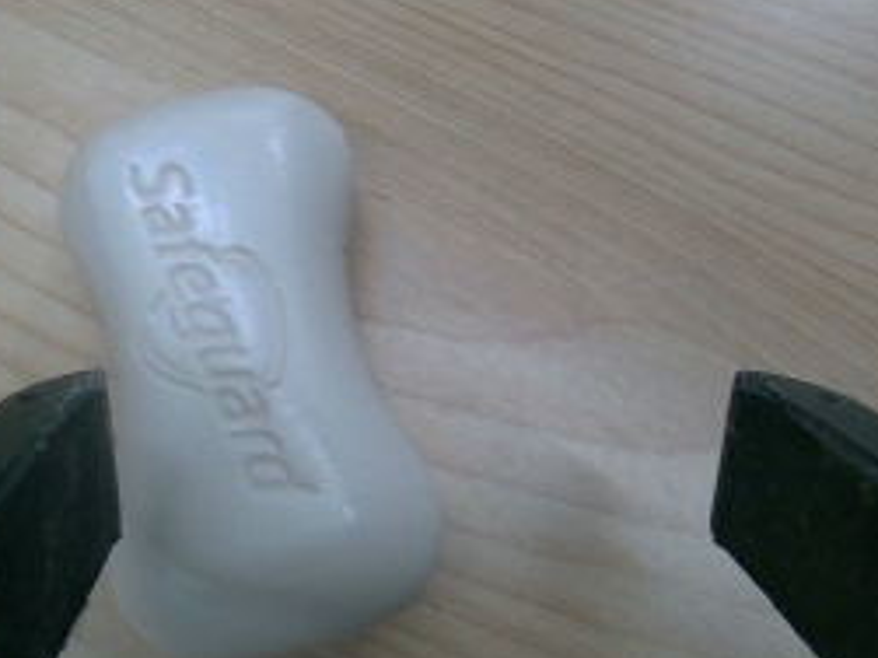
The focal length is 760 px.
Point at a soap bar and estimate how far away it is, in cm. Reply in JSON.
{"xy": [253, 372], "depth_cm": 11.0}
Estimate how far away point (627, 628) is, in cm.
12.5
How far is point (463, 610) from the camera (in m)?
0.13
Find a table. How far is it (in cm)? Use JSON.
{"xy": [750, 162], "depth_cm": 14.4}
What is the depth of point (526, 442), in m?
0.13
